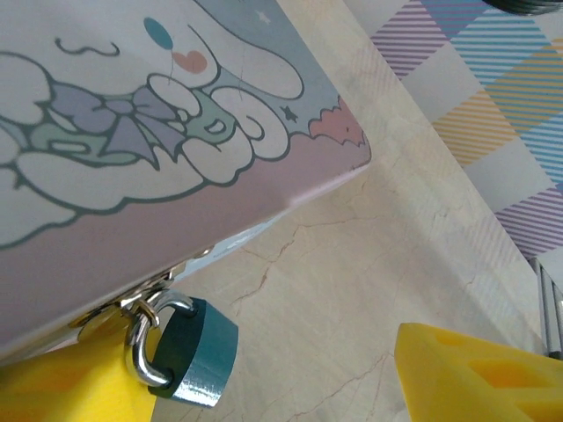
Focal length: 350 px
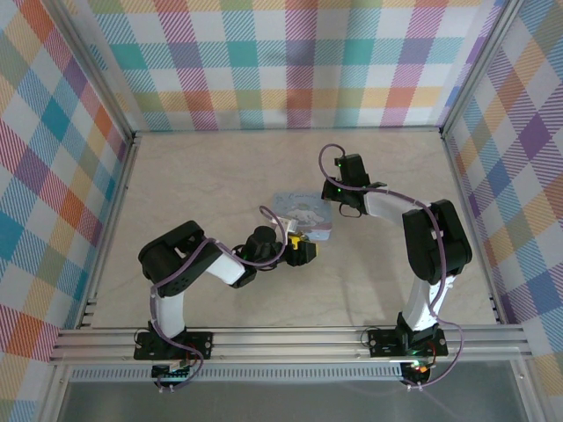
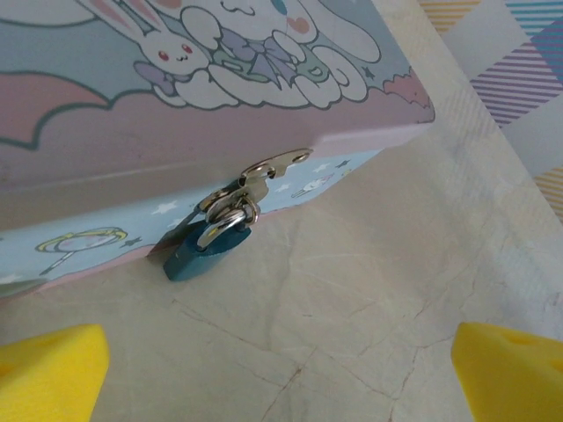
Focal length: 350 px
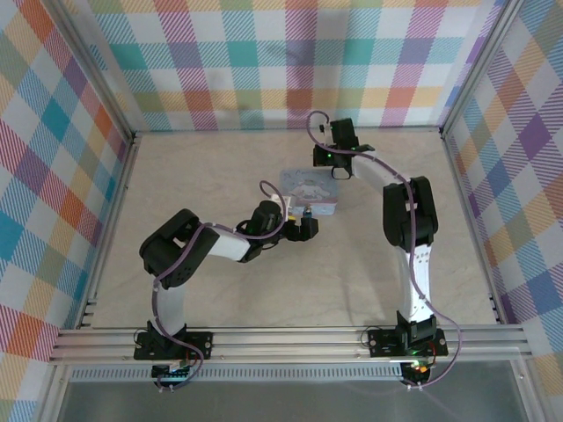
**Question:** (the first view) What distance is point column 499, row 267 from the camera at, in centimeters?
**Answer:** 39.6cm

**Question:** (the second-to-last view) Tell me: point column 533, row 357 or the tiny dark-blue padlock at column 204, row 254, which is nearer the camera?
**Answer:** Point column 533, row 357

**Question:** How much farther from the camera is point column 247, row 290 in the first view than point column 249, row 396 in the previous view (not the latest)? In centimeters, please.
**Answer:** 2.7cm

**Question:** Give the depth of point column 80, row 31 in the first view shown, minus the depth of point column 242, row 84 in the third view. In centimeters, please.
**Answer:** -2.2cm

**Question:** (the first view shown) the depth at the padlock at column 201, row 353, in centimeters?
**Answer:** 8.0cm

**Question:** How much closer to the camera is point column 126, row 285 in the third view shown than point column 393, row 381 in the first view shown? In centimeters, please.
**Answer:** 6.8cm

